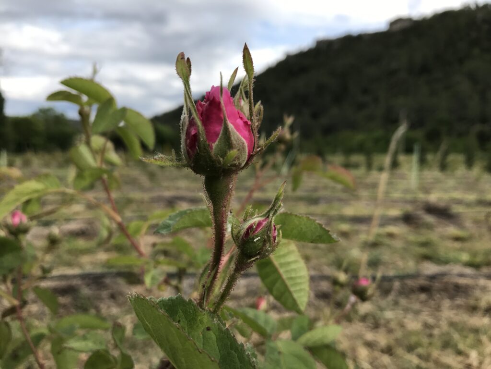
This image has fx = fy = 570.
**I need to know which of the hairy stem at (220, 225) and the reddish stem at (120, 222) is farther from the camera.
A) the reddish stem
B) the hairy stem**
A) the reddish stem

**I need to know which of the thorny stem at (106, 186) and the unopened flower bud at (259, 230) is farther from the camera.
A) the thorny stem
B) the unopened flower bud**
A) the thorny stem

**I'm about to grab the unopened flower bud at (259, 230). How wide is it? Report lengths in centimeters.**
1.8 centimeters

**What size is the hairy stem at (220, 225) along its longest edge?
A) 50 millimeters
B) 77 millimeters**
A) 50 millimeters

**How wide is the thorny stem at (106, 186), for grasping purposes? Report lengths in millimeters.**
4 millimeters

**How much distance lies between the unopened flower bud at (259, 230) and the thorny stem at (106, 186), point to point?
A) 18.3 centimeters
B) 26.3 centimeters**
A) 18.3 centimeters

